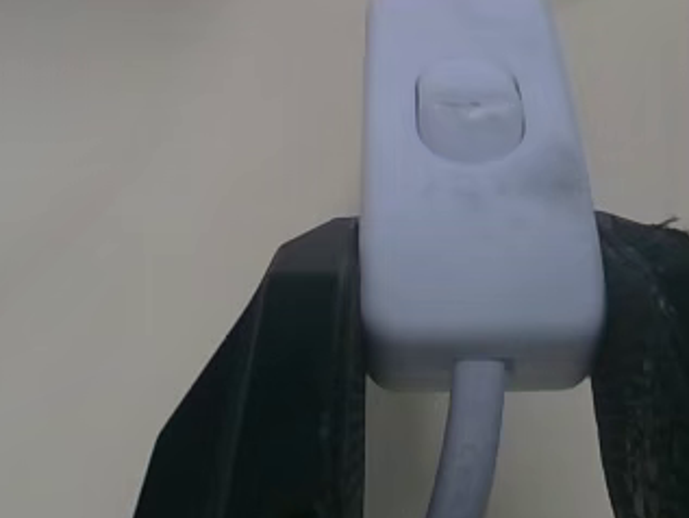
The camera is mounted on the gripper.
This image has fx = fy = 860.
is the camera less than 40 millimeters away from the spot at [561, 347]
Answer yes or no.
no
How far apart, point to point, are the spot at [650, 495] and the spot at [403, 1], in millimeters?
It comes to 63 millimeters.
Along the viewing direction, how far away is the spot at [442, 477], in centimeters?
I'd estimate 8.2 centimeters.
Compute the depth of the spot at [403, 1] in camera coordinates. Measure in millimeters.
It's roughly 104 millimeters from the lens.
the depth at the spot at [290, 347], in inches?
Estimated at 2.9 inches.
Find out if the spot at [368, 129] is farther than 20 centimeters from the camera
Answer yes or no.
no
